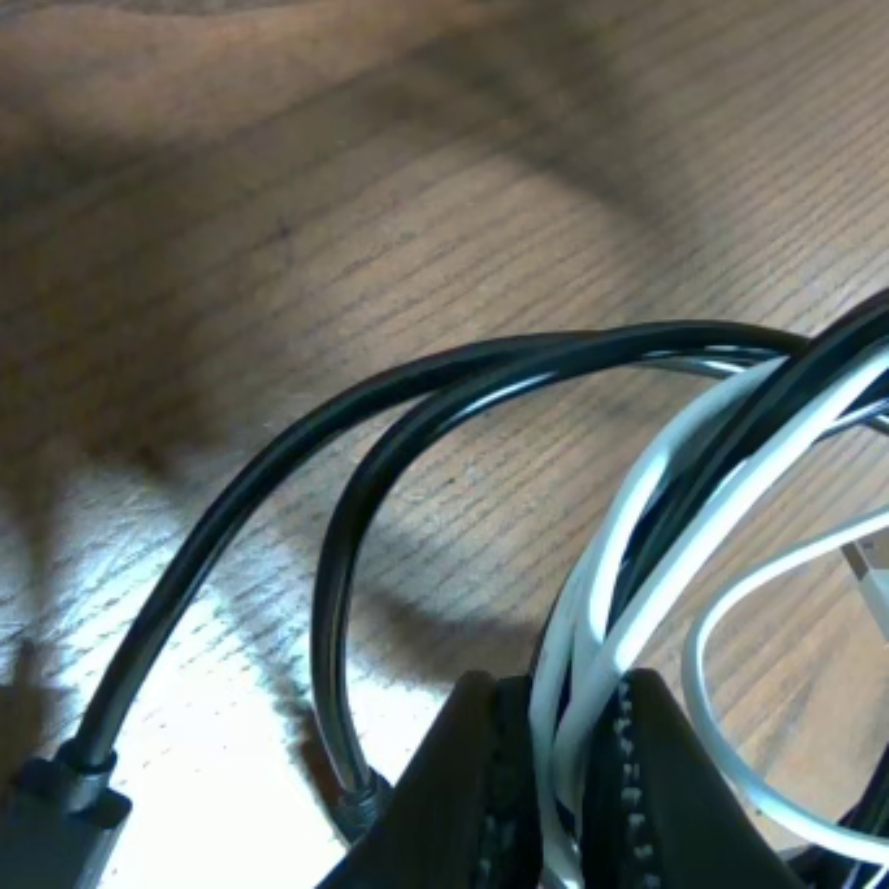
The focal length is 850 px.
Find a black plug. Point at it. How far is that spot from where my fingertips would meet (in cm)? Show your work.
Where the fingertips would meet: at (556, 721), depth ≈ 9.5 cm
Black plug: at (66, 809), depth ≈ 10.8 cm
Ahead = object depth - fingertip depth = 10.8 - 9.5 = 1.3 cm
Right of the fingertips ≈ -6.4 cm
Down from the fingertips ≈ 1.7 cm
Distance = √(ahead² + right² + down²) = √(1.3² + (-6.4)² + 1.7²) = 6.7 cm
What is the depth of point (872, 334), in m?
0.092
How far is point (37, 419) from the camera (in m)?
0.111
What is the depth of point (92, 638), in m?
0.118
